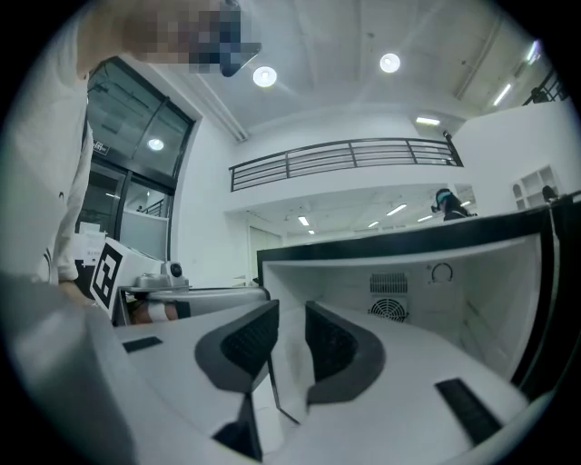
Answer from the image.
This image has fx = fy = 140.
> Find the depth of the spot at (x=279, y=132). Give it in feet. Number only.
11.0
> If you measured straight from the spot at (x=231, y=207) to the spot at (x=305, y=135) with a ruler, what would you get? Give it in feet. Number only.
8.7
> Which is further into the scene, the spot at (x=413, y=202) or the spot at (x=231, y=207)?
spot at (x=413, y=202)
